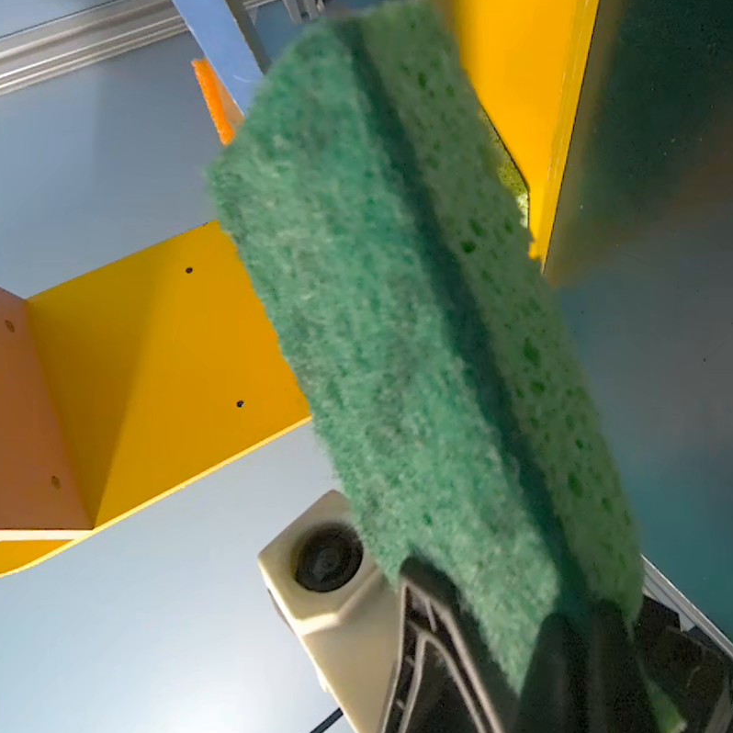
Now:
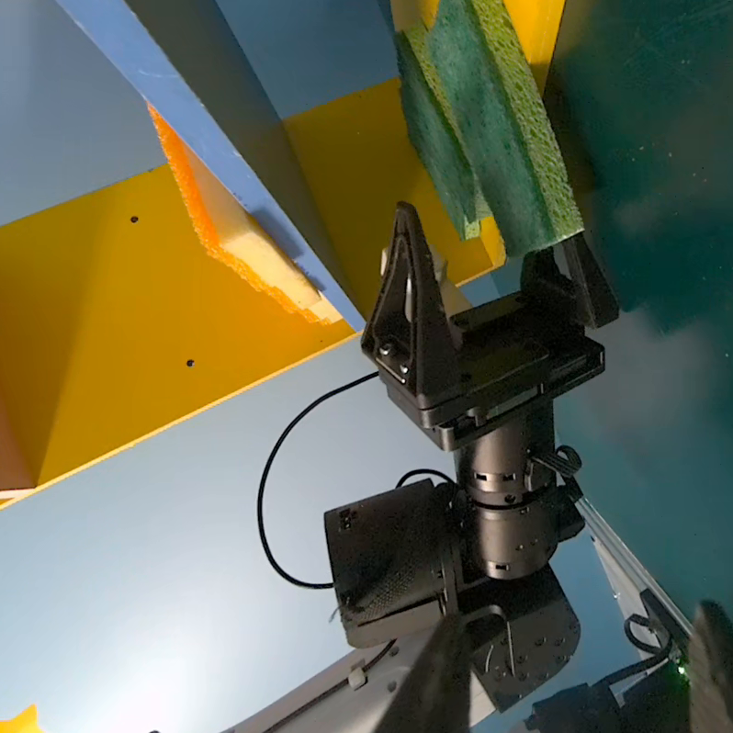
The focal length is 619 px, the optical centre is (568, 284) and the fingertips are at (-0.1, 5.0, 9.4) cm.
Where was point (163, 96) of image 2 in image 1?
[248, 98]
